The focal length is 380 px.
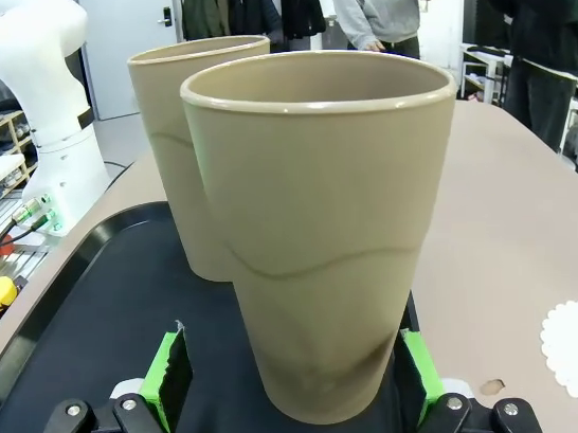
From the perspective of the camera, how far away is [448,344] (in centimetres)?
21.4

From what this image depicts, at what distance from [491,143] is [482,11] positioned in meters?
3.901

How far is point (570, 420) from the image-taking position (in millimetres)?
153

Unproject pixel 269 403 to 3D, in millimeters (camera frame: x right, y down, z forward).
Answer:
(-10, 99, 187)

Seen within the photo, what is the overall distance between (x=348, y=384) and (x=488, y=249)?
20.1cm

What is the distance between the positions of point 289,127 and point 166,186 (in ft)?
0.569

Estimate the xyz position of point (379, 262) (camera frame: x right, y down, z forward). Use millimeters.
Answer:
(27, 13, 111)

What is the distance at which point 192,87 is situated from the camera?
0.115 m

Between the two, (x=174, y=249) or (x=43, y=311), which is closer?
(x=43, y=311)

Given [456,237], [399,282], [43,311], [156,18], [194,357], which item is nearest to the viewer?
[399,282]

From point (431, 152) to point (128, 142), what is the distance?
347.4 cm

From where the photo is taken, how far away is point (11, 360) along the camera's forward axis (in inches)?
7.75

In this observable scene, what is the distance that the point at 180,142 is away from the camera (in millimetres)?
204

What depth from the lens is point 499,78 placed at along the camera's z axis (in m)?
2.299

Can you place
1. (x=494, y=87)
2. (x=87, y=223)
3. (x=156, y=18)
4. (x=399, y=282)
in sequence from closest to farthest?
(x=399, y=282)
(x=87, y=223)
(x=494, y=87)
(x=156, y=18)

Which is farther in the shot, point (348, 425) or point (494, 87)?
point (494, 87)

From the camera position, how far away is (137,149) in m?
3.013

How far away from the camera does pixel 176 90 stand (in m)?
0.185

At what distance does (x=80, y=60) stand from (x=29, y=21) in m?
4.620

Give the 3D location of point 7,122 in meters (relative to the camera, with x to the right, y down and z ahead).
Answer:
(-2.110, -0.735, 2.298)

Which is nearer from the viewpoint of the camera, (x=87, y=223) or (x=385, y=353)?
(x=385, y=353)

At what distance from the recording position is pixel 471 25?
11.237 feet

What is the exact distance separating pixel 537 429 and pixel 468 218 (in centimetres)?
28.0
